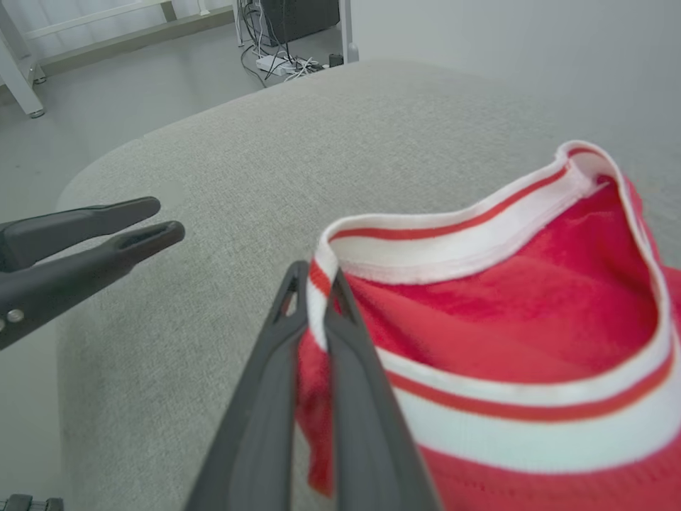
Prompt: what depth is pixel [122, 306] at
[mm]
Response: 199mm

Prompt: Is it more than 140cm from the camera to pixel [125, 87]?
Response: Yes

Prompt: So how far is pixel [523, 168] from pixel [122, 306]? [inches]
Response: 11.4in

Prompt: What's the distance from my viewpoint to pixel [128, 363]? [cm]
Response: 17.4cm

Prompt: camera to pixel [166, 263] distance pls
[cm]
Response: 21.8cm

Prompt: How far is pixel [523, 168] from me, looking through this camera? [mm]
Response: 267mm

